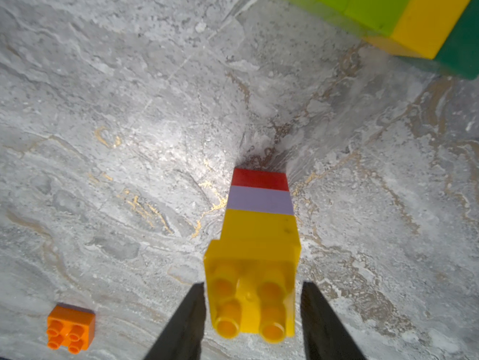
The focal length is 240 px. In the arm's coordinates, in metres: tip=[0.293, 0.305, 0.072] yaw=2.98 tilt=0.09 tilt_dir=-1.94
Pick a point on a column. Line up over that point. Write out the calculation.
Column: pixel (259, 217)
Where the gripper would land: (257, 297)
Gap right in the picture ≈ 0.001 m
Gap up in the picture ≈ 0.023 m
Picture right, in the arm's axes = (cos(yaw), sin(yaw)) = (cos(2.98), sin(2.98)) = (-0.987, 0.161)
Picture up, in the arm's axes = (-sin(yaw), cos(yaw)) = (-0.161, -0.987)
Move = gap right × picture right + gap up × picture up = 0.001 × (-0.987, 0.161) + 0.023 × (-0.161, -0.987) = (-0.005, -0.023) m
New position = tip + move = (0.293, 0.305) + (-0.005, -0.023) = (0.288, 0.282) m
Distance to move = √((-0.005)² + (-0.023)²) = 0.024 m
Lined up to begin with (within 0.02 m)? 0.024 ≥ 0.02, so no
